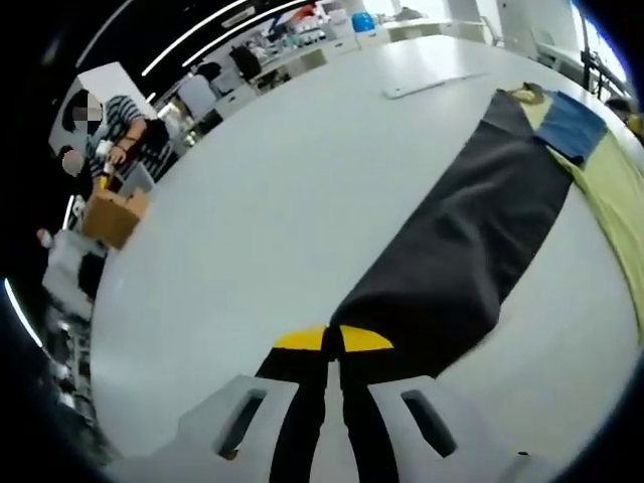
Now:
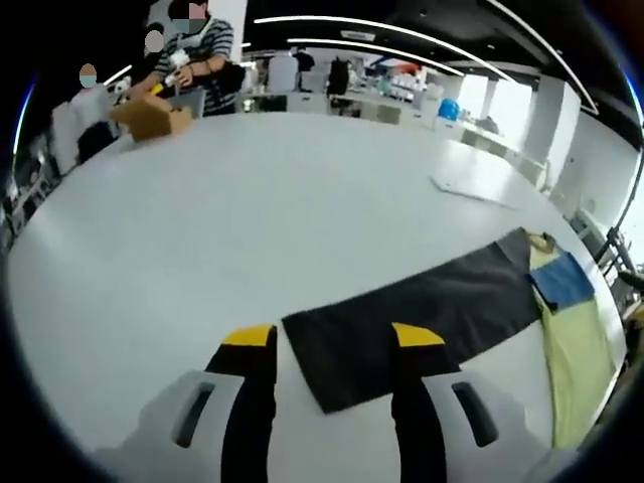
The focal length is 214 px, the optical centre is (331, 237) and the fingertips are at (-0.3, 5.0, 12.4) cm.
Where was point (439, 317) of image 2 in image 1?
[470, 240]
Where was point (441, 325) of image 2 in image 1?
[476, 250]
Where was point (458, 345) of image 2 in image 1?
[503, 268]
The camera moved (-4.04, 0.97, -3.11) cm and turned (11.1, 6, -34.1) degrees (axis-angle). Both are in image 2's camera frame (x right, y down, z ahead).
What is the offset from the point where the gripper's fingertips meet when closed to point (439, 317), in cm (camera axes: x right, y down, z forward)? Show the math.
Same point in image 1: (470, 240)
Lens distortion: significant, but it mostly cancels in the depth
With the camera's turn undone = (470, 240) rotated by (-11.1, -6, 34.1) degrees = (411, 350)
Shift in y = 350 - 317 = 33 px
Pixels from centre = 350 - 237 = 113 px
Depth = (focal length * move down - pixels from centre * move ahead) / shift = (214 * 0.97 - 113 * (-3.11)) / 33 = (207.58 - (-351.43)) / 33 = 559.01 / 33 = 16.9 cm
Right of the camera: about 9.9 cm
Down from the camera: about 7.3 cm
From the fingertips = (right, down, depth) - fingertips = (9.9, 7.3, 16.9) - (-0.3, 5.0, 12.4) = (10.2, 2.3, 4.5) cm
Would the fingertips close on that exact spot? no
